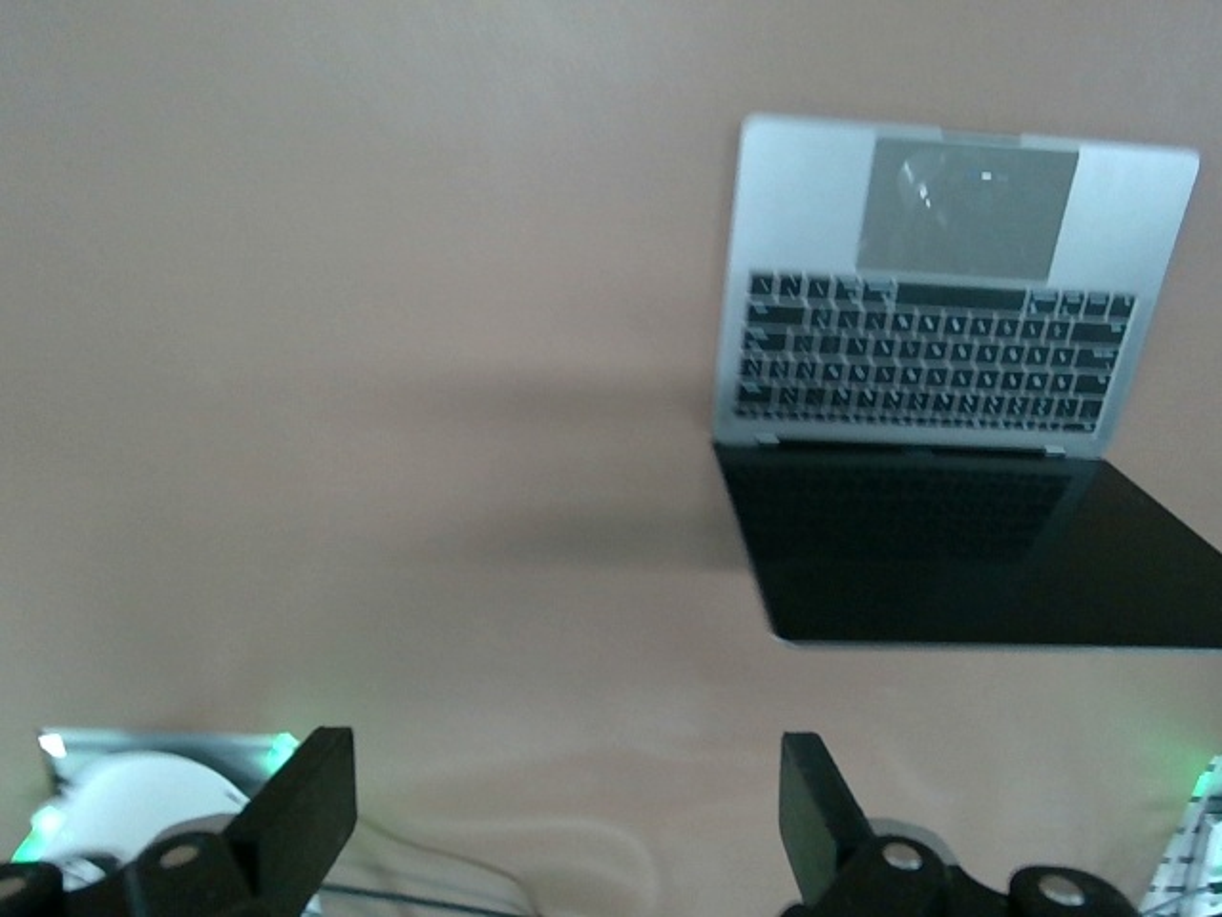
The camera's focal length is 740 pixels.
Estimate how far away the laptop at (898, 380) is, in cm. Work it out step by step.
Physical span: about 30.5 cm
Opposite edges: (716, 380), (1131, 380)
Apparent span = 1131 - 716 = 415 px
Distance = focal length * physical span / apparent span = 740 * 30.5 / 415 = 54.4 cm
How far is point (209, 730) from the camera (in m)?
0.592
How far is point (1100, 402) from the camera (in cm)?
53.7
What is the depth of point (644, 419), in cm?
52.1
